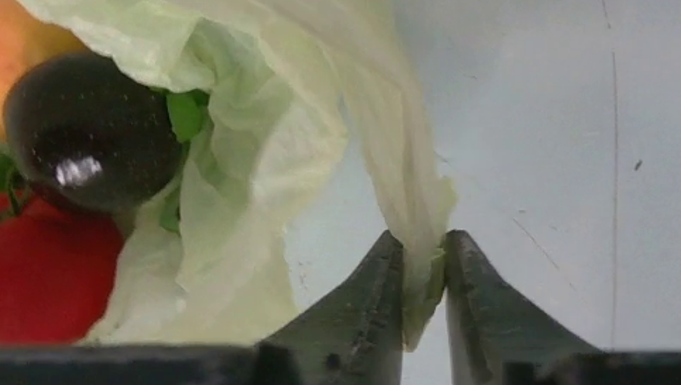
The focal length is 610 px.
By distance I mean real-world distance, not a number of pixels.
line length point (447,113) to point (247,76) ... 0.080 m
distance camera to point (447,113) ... 0.229 m
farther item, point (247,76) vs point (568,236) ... point (247,76)
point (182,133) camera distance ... 0.249 m
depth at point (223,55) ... 0.242 m
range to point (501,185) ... 0.221 m
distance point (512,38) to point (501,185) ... 0.054 m
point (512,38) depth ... 0.214 m
